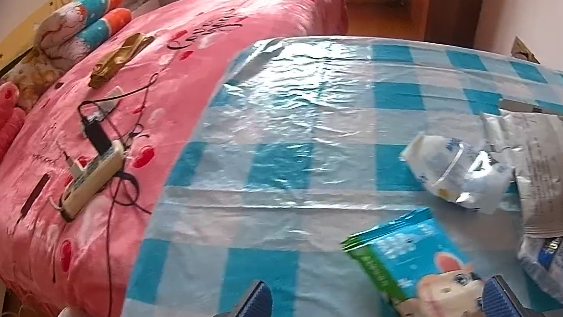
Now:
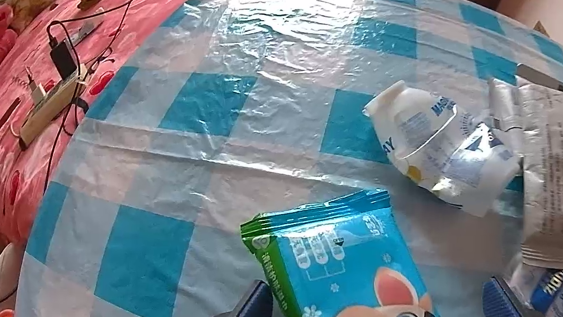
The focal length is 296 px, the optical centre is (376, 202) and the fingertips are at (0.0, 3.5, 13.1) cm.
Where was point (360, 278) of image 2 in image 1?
[427, 259]
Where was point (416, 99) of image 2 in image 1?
[435, 143]
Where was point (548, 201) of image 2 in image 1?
[536, 193]
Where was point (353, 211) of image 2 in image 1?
[411, 223]
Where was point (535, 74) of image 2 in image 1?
[514, 104]
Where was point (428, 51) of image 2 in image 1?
[432, 101]
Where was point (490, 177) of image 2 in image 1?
[494, 186]
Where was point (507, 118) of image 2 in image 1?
[499, 142]
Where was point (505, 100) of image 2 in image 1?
[495, 129]
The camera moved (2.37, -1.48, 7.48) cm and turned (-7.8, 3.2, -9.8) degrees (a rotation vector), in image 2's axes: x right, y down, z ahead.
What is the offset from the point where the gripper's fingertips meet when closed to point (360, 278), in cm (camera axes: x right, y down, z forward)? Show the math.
Same point in image 1: (427, 259)
Lens distortion: small
With the camera's turn undone = (427, 259) rotated by (7.8, -3.2, 9.8) degrees = (403, 224)
Parallax in y = 224 - 278 = -54 px
Pixels from centre = 224 - 202 = 22 px
Depth = (focal length * move down - pixels from centre * move ahead) / parallax = (296 * (-1.48) - 22 * 7.48) / (-54) = (-438.08 - 164.56) / (-54) = -602.64 / (-54) = 11.2 cm
Right of the camera = (x - centre x) * depth / focal length = (360 - 376) * 11.2 / 296 = -0.6 cm
Down from the camera = (y - centre y) * depth / focal length = (278 - 202) * 11.2 / 296 = 2.9 cm
Offset = (right, down, depth) - fingertips = (-0.6, 2.9, 11.2) - (0.0, 3.5, 13.1) = (-0.6, -0.6, -1.9) cm
If I closed now, would that point be between the fingertips? maybe
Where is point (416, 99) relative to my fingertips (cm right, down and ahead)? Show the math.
Same point in image 1: (435, 143)
Lens distortion: small
With the camera's turn undone = (435, 143) rotated by (7.8, -3.2, 9.8) degrees = (433, 111)
Parallax in x = 433 - 416 = 17 px
Pixels from centre = 433 - 376 = 57 px
Depth = (focal length * move right - pixels from centre * move ahead) / parallax = (296 * 2.37 - 57 * 7.48) / 17 = (701.52 - 426.36) / 17 = 275.16 / 17 = 16.2 cm
Right of the camera ~ 2.3 cm
Down from the camera ~ -5.9 cm
Offset = (right, down, depth) - fingertips = (2.3, -5.9, 16.2) - (0.0, 3.5, 13.1) = (2.3, -9.4, 3.1) cm
If I closed now, would that point be between the fingertips? no
